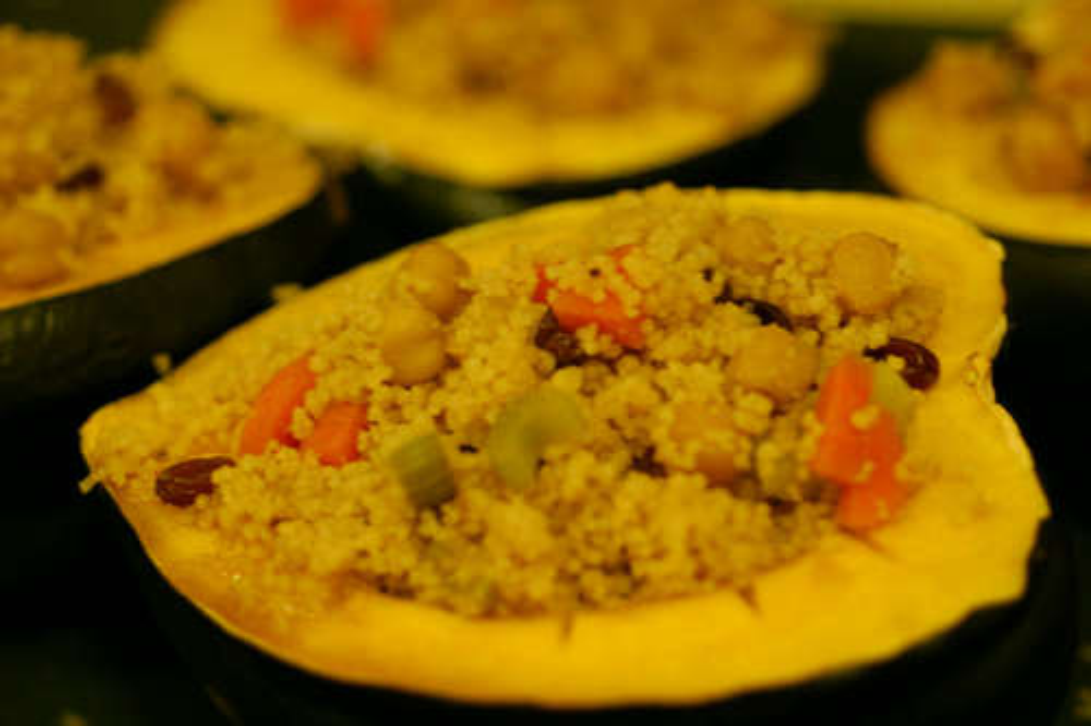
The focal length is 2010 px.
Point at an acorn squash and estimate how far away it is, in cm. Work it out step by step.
Position in the image: (642, 637)
Edge pixels: (153, 559), (1044, 498)
Size in pixels = √((1044 − 153)² + (559 − 498)²) = 893 px
Physical size ≈ 11.8 cm
Distance from the camera = focal length × physical size / size in pixels = 2010 × 11.8 / 893 = 26.6 cm
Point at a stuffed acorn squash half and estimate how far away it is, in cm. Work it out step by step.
Position in the image: (598, 458)
Edge pixels: (118, 502), (1009, 424)
Size in pixels = √((1009 − 118)² + (502 − 424)²) = 894 px
Physical size ≈ 12.4 cm
Distance from the camera = focal length × physical size / size in pixels = 2010 × 12.4 / 894 = 27.9 cm
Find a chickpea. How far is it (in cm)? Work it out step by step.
Position in the image: (775, 365)
Edge pixels: (732, 358), (817, 369)
Size in pixels = √((817 − 732)² + (369 − 358)²) = 86 px
Physical size ≈ 1.2 cm
Distance from the camera = focal length × physical size / size in pixels = 2010 × 1.2 / 86 = 28.0 cm
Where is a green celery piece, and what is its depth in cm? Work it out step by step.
Position in the image: (531, 432)
Edge pixels: (496, 472), (568, 395)
Size in pixels = √((568 − 496)² + (472 − 395)²) = 105 px
Physical size ≈ 1.4 cm
Distance from the camera = focal length × physical size / size in pixels = 2010 × 1.4 / 105 = 26.8 cm
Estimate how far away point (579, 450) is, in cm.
27.6
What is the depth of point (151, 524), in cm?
29.4
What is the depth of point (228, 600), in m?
0.278
